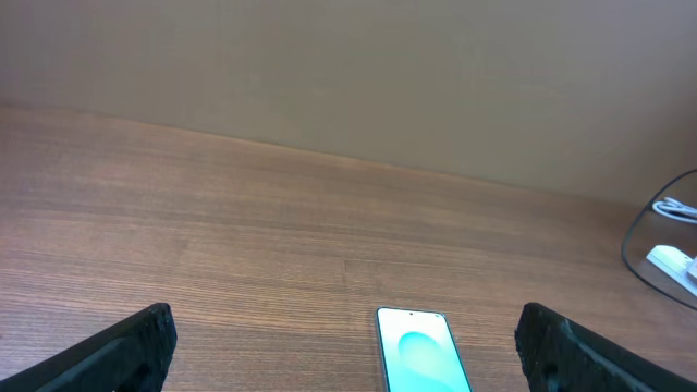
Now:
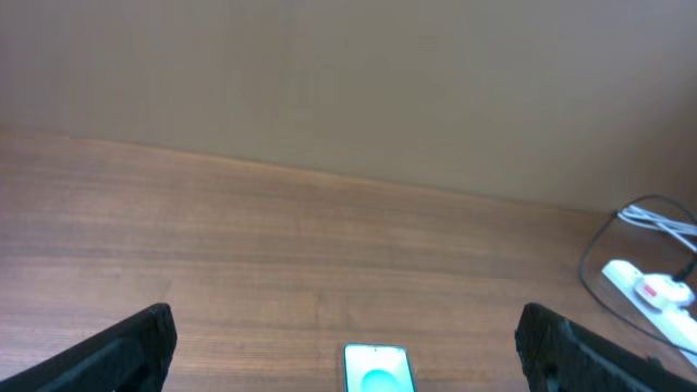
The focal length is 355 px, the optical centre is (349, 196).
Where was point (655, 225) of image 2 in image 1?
[693, 219]
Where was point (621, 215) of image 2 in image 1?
[656, 207]
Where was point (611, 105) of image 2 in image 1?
[642, 85]
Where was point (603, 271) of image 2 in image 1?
[648, 257]
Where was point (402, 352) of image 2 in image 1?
[441, 317]
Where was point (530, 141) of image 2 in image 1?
[558, 124]
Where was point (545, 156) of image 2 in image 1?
[573, 141]
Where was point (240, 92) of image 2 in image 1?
[261, 68]
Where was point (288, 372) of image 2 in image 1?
[315, 331]
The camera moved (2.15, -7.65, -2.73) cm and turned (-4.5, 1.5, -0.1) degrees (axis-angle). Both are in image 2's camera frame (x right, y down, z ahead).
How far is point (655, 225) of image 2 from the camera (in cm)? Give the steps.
Match in image 1: (693, 219)
Lens distortion: small
With the camera's turn undone = (693, 219) rotated by (4.5, -1.5, 0.1) degrees = (675, 191)
Shift in y = 191 − 225 = -34 px
Pixels from centre = 191 − 196 = -5 px
Depth = (focal length × move down − pixels from centre × move ahead) / shift = (355 × (-7.65) − (-5) × (-2.73)) / (-34) = (-2715.75 − 13.65) / (-34) = -2729.4 / (-34) = 80.3 cm
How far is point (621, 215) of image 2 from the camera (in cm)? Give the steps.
Match in image 1: (656, 207)
Lens distortion: small
With the camera's turn undone = (656, 207) rotated by (4.5, -1.5, 0.1) degrees = (640, 180)
Shift in y = 180 − 215 = -35 px
Pixels from centre = 180 − 196 = -16 px
Depth = (focal length × move down − pixels from centre × move ahead) / shift = (355 × (-7.65) − (-16) × (-2.73)) / (-35) = (-2715.75 − 43.68) / (-35) = -2759.43 / (-35) = 78.8 cm
